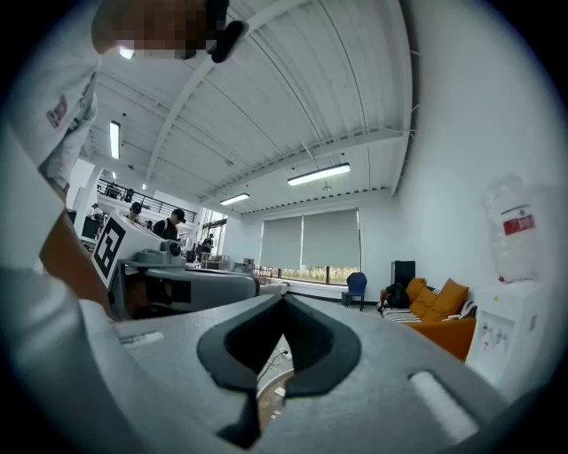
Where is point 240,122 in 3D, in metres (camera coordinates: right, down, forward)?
(-0.694, -1.593, 1.687)

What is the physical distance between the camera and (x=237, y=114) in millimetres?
1543

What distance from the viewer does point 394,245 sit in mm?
2785

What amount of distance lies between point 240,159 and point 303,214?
8.881 feet

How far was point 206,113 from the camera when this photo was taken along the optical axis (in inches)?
56.63

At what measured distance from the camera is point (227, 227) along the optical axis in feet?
19.627

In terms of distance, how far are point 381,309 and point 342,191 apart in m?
3.037

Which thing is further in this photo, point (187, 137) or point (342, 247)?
point (342, 247)

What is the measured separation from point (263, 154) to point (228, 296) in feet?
9.034

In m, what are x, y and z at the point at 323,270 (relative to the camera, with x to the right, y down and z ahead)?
(1.153, 1.346, 3.856)

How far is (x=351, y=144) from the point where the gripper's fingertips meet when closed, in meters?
2.439

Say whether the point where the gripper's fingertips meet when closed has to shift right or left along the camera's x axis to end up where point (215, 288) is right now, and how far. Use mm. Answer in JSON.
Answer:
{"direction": "left", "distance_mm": 50}

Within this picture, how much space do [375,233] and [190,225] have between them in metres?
7.410

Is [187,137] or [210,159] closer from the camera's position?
[187,137]

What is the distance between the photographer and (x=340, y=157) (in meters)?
2.327

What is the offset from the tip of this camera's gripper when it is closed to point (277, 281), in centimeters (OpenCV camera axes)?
(-26.5, 180.6, 420.6)

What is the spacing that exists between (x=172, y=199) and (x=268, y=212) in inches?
240.83

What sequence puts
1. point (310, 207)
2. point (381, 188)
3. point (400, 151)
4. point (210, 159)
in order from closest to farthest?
point (400, 151) < point (210, 159) < point (381, 188) < point (310, 207)

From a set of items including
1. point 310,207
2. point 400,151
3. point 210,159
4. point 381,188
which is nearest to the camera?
point 400,151

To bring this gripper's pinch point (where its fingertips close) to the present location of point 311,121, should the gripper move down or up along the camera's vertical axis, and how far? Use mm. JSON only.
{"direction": "up", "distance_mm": 1626}

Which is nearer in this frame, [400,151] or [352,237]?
[400,151]

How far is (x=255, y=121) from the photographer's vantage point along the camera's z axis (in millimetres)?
1692

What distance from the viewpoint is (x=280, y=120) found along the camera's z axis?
5.512 feet

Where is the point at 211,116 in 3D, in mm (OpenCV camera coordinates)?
(-1097, -1640, 1502)

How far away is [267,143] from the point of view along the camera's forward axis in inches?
83.90

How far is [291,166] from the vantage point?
7.921 ft

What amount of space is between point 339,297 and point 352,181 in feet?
10.193
